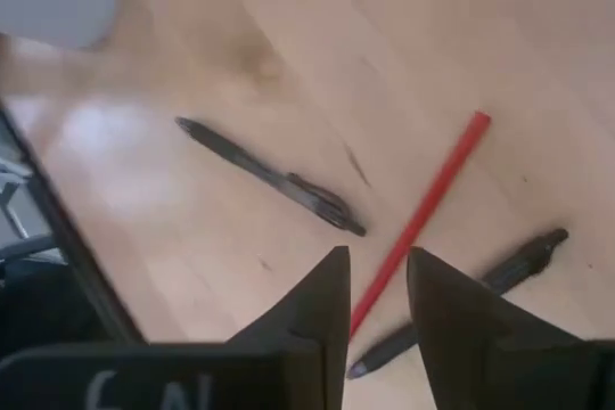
Question: Would you say the red pencil near x=424, y=216 is left or right of the gripper?
Answer: Right

Question: From the fingertips, how far forward (along the gripper axis) is the red pencil near x=424, y=216?
Answer: Approx. 7.6 cm

